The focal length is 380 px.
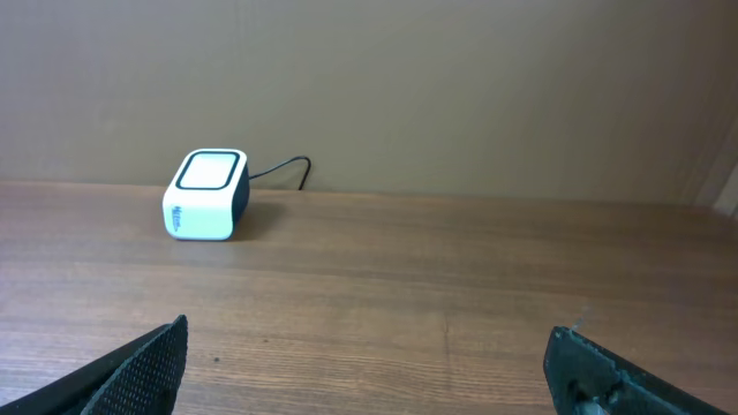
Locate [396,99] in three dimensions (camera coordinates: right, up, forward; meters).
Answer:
(0.047, 0.164, 0.573)

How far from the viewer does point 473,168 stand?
615mm

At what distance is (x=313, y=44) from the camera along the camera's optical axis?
21.47 inches

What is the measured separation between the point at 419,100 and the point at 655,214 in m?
0.409

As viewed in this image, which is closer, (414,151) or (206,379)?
(206,379)

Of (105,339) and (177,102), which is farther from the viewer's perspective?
(177,102)

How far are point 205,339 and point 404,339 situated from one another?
0.179 metres

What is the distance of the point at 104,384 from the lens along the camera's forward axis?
0.066m

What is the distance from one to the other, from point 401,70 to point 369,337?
0.388 meters

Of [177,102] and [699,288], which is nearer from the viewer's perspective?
[699,288]

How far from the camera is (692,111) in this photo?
0.554m

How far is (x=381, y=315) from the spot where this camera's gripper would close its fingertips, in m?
0.283

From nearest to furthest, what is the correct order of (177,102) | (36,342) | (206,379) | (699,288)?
(206,379), (36,342), (699,288), (177,102)

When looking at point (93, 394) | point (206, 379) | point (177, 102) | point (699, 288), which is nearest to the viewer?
point (93, 394)

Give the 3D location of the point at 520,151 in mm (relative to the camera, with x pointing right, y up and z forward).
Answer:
(249, 88, 597)

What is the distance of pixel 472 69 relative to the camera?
548 millimetres

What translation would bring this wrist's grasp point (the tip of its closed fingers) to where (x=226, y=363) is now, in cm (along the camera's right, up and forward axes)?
(-11.6, -9.7, 21.7)

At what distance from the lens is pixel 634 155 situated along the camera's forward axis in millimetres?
588

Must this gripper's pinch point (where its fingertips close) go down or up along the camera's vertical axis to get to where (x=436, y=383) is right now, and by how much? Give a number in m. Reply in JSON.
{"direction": "down", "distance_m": 0.107}

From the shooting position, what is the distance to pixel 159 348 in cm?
8.4

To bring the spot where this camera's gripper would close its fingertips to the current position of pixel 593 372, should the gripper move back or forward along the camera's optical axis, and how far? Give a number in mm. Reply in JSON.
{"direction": "back", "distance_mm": 19}

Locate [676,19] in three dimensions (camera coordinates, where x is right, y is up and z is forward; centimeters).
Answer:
(42.3, 25.5, 50.4)

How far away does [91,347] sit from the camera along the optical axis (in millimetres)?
326

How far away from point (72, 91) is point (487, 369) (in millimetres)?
717

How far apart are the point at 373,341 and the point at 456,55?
16.40 inches

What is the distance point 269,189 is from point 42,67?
1.301 feet

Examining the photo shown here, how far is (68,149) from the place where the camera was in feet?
2.096
